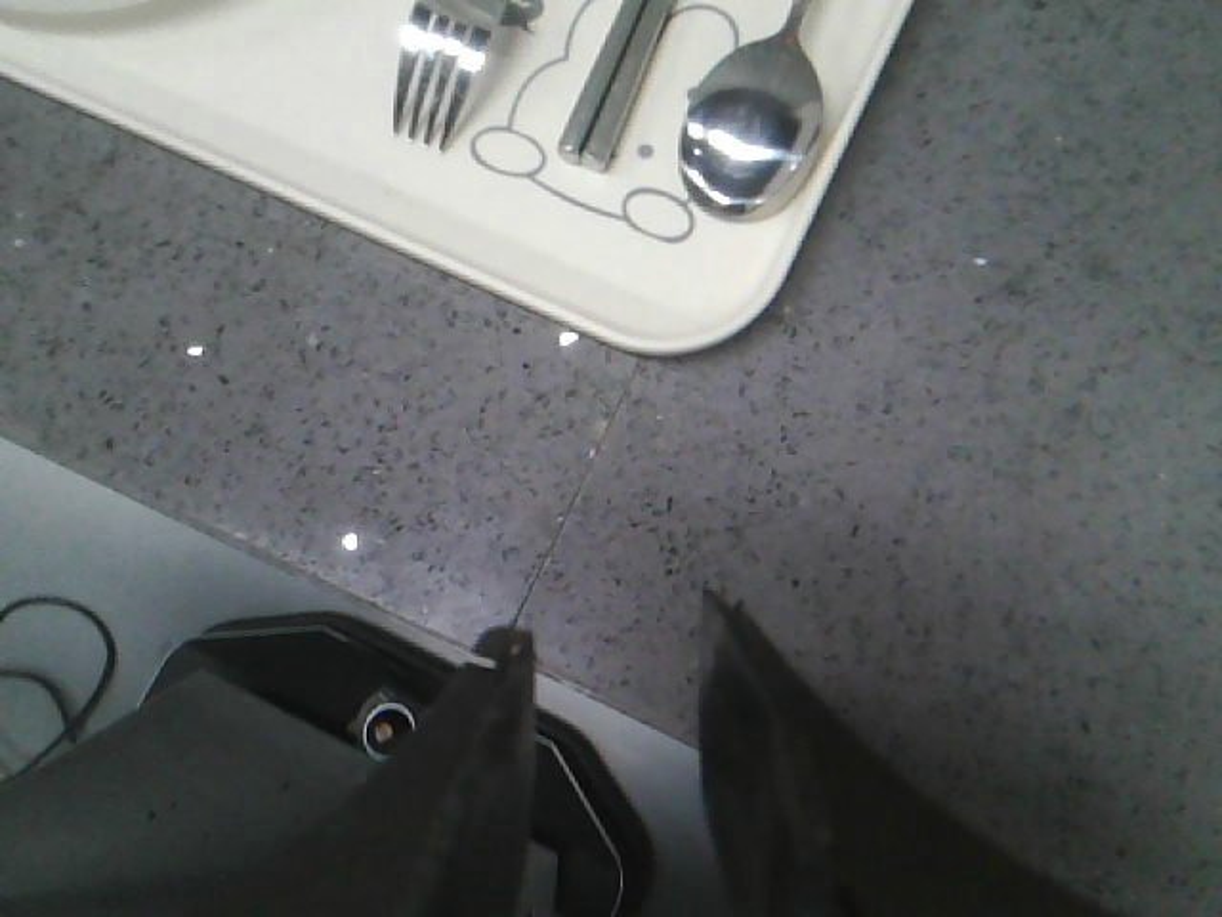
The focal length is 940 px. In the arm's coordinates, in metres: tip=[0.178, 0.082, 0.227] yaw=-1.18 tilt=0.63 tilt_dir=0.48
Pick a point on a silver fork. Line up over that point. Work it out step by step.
Silver fork: at (447, 33)
Spot straight below the gripper: (659, 694)
Gap right in the picture ≈ -0.055 m
Gap up in the picture ≈ 0.185 m
Picture right, in the arm's axes = (cos(yaw), sin(yaw)) = (cos(-1.18), sin(-1.18)) = (0.381, -0.925)
Picture up, in the arm's axes = (-sin(yaw), cos(yaw)) = (0.925, 0.381)
Move = gap right * picture right + gap up * picture up = -0.055 * (0.381, -0.925) + 0.185 * (0.925, 0.381) = (0.150, 0.121) m
New position = tip + move = (0.178, 0.082) + (0.150, 0.121) = (0.328, 0.203) m
Distance to move = sqrt(0.150^2 + 0.121^2) = 0.193 m
Lined up before the move (within 0.02 m)? 0.193 >= 0.02, so no
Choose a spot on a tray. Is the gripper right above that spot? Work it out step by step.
Tray: at (270, 90)
Spot straight below the gripper: (659, 694)
Gap right in the picture ≈ -0.108 m
Gap up in the picture ≈ 0.172 m
Picture right, in the arm's axes = (cos(yaw), sin(yaw)) = (cos(-1.18), sin(-1.18)) = (0.381, -0.925)
Picture up, in the arm's axes = (-sin(yaw), cos(yaw)) = (0.925, 0.381)
Move = gap right * picture right + gap up * picture up = -0.108 * (0.381, -0.925) + 0.172 * (0.925, 0.381) = (0.118, 0.165) m
New position = tip + move = (0.178, 0.082) + (0.118, 0.165) = (0.296, 0.247) m
Distance to move = sqrt(0.118^2 + 0.165^2) = 0.203 m
Lined up (within 0.02 m)? 0.203 >= 0.02, so no
